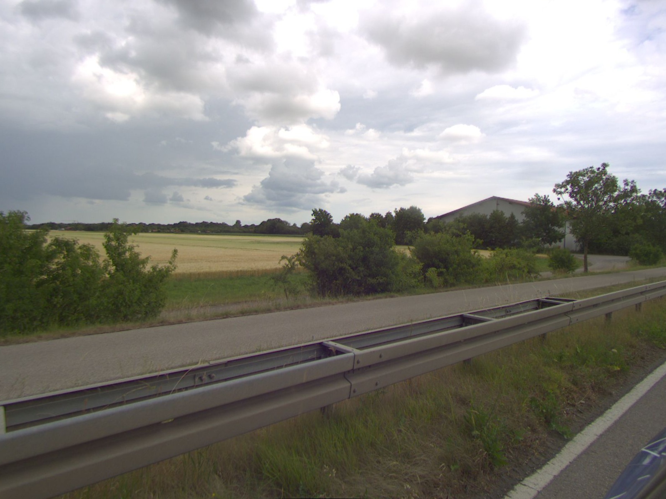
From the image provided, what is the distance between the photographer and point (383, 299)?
1114cm

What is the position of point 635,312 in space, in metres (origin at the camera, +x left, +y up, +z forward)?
(-5.74, -1.16, 8.00)

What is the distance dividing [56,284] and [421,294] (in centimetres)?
919

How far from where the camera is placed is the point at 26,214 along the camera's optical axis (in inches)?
322

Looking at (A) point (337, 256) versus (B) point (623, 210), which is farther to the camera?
(B) point (623, 210)

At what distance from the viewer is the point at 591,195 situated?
993 inches

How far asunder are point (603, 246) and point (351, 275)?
70416 millimetres

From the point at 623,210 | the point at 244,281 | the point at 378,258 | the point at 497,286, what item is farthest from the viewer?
the point at 623,210

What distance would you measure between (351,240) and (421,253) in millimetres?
4285

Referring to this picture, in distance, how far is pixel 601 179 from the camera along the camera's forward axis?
2546 cm

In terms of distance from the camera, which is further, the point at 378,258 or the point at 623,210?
the point at 623,210

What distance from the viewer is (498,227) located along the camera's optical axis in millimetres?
66749

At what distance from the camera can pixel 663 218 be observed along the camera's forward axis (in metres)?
50.0

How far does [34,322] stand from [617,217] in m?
28.2

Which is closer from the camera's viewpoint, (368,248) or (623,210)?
(368,248)

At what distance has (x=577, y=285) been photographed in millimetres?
16182

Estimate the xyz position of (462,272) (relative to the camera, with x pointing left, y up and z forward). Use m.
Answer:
(-5.11, -0.88, 16.41)

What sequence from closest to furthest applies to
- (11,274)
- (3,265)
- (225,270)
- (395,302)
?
(3,265)
(11,274)
(395,302)
(225,270)

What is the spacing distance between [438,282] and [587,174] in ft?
59.3

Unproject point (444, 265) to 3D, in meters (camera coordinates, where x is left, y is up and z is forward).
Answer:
(-4.30, -0.58, 16.05)

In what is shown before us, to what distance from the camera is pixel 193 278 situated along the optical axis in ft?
72.0

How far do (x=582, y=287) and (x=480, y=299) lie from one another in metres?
6.30

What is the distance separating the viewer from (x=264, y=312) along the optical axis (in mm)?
8767
